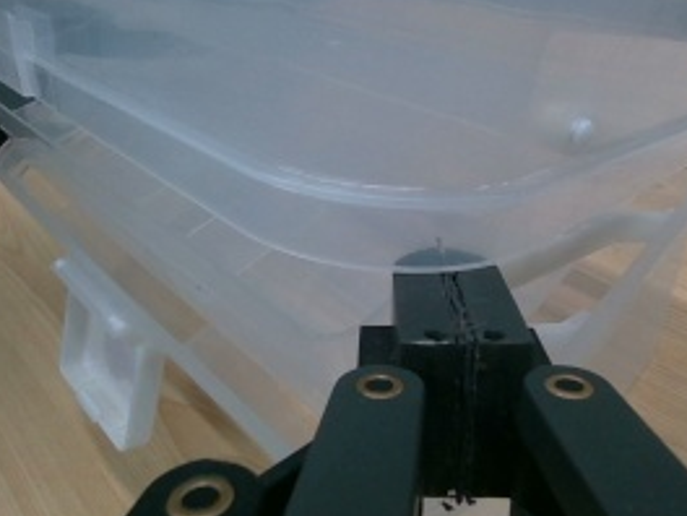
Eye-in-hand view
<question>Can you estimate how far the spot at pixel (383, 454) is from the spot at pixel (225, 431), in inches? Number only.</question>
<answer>9.3</answer>
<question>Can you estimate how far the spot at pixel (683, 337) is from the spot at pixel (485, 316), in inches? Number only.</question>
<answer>8.5</answer>
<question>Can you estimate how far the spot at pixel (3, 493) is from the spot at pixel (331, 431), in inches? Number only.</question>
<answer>11.4</answer>
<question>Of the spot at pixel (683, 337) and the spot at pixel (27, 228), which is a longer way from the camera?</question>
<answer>spot at pixel (27, 228)</answer>
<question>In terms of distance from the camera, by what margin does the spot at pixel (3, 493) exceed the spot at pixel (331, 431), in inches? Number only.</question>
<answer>8.7</answer>
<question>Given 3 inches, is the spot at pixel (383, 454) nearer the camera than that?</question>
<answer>yes</answer>
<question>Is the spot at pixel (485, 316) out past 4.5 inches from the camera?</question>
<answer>no</answer>
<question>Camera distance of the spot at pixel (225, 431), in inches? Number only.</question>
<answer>11.0</answer>
